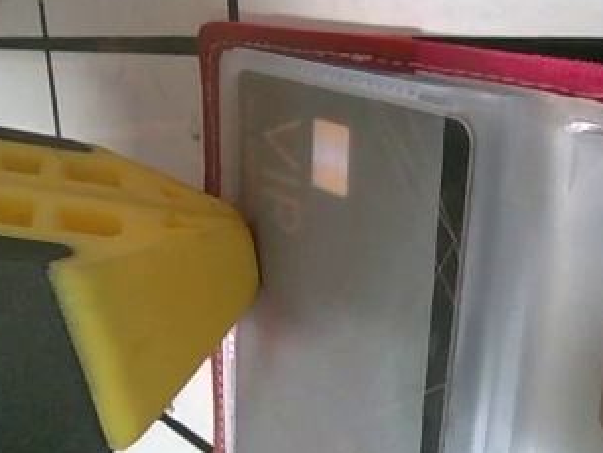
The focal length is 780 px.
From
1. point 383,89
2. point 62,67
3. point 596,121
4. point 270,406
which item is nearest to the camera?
point 596,121

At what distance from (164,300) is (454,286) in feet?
0.156

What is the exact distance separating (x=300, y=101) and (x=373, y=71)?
1.5 cm

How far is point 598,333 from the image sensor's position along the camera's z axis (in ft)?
0.295

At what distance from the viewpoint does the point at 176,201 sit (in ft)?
0.456

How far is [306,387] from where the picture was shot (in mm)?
138

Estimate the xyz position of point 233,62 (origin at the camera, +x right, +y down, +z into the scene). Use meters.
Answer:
(-0.012, -0.030, 0.144)

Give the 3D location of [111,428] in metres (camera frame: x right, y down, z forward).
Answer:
(-0.029, 0.031, 0.123)

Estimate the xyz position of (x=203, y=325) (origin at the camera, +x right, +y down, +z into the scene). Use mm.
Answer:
(-16, 17, 133)

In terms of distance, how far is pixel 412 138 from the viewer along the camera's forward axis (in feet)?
0.341

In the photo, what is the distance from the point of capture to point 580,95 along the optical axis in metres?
0.088

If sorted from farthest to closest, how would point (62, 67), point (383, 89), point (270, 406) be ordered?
point (62, 67), point (270, 406), point (383, 89)

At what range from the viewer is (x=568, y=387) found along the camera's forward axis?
9.3cm

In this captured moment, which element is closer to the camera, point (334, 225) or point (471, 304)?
point (471, 304)

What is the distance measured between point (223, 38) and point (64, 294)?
0.064m

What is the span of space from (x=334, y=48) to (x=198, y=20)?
1.88 inches

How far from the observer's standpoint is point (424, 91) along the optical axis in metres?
0.102

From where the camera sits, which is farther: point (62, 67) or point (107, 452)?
point (62, 67)

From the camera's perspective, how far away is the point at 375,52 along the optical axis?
119mm

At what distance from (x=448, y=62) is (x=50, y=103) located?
0.164 meters

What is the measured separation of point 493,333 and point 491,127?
0.027 metres

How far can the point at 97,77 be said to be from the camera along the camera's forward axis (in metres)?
0.210

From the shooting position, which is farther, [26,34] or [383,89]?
[26,34]
